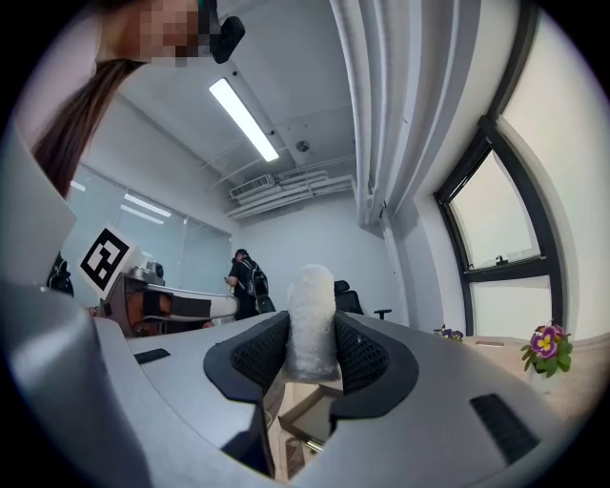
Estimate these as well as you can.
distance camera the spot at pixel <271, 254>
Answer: Approx. 283 cm.
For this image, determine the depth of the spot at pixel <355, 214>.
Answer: Approx. 251 cm.
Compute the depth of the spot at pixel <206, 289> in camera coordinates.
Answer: Approx. 213 cm.
